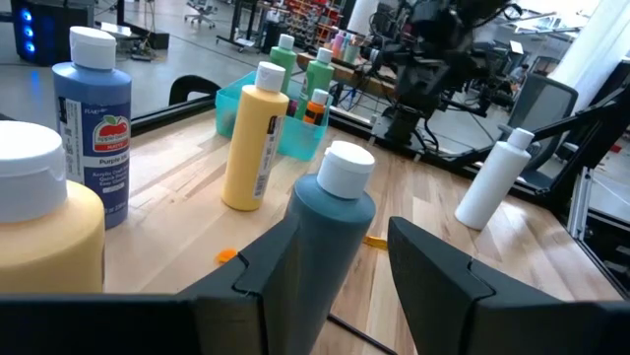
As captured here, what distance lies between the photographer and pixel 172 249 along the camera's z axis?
1.027 feet

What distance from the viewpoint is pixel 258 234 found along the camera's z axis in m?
0.370

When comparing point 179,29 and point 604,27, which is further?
point 179,29

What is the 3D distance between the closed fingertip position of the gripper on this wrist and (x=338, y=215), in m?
0.056

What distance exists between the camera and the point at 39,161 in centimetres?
12.2

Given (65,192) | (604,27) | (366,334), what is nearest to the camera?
(65,192)

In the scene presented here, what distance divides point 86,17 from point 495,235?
3596mm

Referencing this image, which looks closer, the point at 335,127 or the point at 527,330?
the point at 527,330

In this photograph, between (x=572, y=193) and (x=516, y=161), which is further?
(x=572, y=193)

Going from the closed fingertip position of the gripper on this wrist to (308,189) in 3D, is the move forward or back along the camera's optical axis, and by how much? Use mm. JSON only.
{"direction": "forward", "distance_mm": 63}

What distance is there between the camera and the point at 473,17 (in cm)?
49.5

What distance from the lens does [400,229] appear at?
9.6cm

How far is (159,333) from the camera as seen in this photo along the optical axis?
35mm

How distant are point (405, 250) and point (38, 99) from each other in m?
2.685

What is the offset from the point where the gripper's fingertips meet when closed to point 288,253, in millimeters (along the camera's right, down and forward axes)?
(-18, 0, -26)

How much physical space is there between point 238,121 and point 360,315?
0.235 m

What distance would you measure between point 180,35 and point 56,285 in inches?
189.14

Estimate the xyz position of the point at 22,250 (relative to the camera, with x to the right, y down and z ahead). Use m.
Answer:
(-0.113, 0.027, 0.121)

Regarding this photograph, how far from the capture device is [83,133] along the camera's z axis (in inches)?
9.85

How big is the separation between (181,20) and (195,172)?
5.175 m

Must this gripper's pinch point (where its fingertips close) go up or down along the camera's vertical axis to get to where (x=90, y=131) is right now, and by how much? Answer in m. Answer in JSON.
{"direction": "up", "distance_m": 0.058}

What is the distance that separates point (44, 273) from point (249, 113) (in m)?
0.237

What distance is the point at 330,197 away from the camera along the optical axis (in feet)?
0.561

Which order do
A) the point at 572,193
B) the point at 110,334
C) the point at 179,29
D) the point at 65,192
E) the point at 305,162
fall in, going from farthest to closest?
the point at 179,29, the point at 572,193, the point at 305,162, the point at 65,192, the point at 110,334

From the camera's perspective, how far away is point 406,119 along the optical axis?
2.463 ft

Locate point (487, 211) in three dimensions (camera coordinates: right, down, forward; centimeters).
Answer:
(28.2, 5.1, 52.4)

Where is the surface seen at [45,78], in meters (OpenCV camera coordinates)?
(-1.955, -0.733, 2.271)
